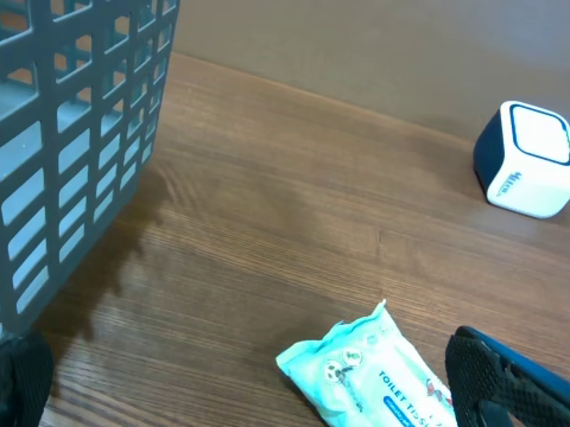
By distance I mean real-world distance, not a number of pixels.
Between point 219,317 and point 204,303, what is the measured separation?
1.5 cm

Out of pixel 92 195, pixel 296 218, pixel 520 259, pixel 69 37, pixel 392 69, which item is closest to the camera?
pixel 69 37

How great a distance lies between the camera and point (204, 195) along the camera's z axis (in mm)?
354

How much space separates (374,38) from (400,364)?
45.8 cm

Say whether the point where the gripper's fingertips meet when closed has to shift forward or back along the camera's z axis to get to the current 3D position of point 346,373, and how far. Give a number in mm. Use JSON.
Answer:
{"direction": "forward", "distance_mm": 130}

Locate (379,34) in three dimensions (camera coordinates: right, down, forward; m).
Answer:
(0.127, -0.244, 0.537)

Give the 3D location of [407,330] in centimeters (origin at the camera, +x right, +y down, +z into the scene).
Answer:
(9.3, 8.9, 30.3)

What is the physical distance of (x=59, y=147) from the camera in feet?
0.519

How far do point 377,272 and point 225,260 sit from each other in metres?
0.132

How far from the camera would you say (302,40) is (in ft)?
1.819

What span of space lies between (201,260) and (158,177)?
10.6cm

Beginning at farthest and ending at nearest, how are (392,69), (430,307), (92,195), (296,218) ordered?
(392,69) > (296,218) > (430,307) > (92,195)

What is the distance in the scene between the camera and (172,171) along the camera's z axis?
14.48 inches

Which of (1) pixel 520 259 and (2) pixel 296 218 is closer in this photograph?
(2) pixel 296 218

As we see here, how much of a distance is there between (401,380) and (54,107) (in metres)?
0.222

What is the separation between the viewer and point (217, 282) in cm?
28.6

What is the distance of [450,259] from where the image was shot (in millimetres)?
382

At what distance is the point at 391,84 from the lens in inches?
22.73

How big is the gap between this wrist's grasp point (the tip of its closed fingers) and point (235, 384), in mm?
157

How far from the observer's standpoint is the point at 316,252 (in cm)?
33.8

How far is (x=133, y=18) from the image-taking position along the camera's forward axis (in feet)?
0.610

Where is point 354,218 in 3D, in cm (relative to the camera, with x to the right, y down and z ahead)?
(6.7, 0.5, 38.8)

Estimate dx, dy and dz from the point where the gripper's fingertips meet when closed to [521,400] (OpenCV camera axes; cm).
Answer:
(5.2, 0.0, -2.2)

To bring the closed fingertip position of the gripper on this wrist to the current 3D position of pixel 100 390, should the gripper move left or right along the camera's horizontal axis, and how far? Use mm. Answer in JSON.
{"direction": "left", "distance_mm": 95}

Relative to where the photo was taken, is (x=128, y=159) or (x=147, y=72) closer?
(x=147, y=72)

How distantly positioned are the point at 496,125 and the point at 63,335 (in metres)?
0.510

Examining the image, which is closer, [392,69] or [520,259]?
[520,259]
